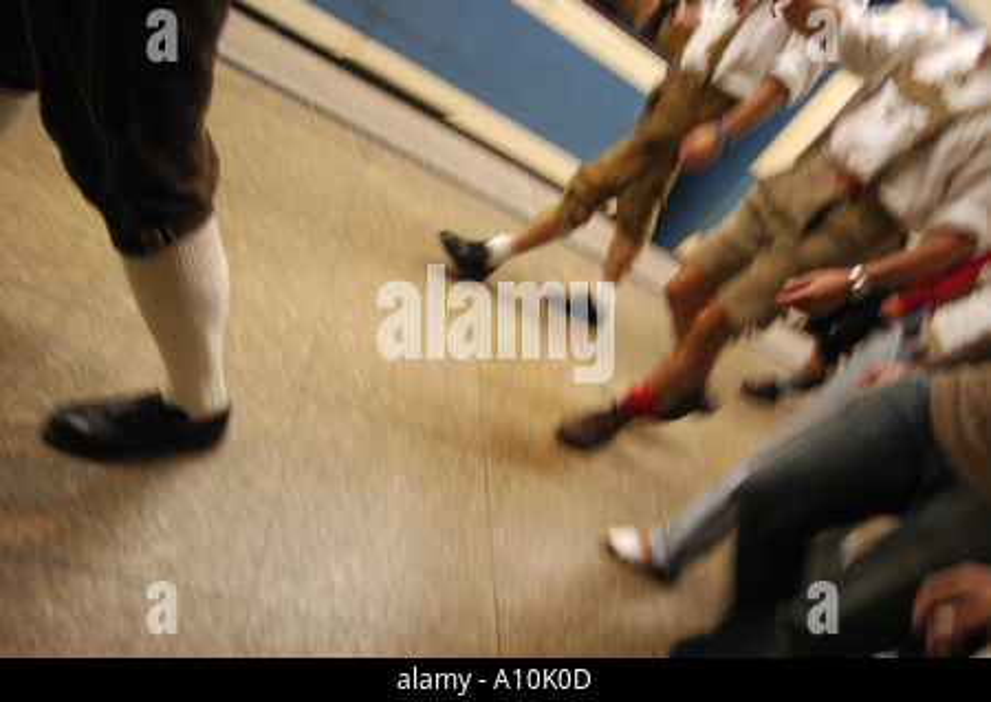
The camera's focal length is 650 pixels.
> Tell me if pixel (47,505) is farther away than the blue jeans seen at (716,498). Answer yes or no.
No.
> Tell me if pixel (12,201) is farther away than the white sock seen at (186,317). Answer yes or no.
Yes.
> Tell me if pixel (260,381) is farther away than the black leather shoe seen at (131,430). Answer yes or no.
Yes.
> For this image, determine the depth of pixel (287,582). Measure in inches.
44.1 in.
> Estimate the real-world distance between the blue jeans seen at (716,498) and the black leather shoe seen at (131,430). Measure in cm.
108.5 cm.
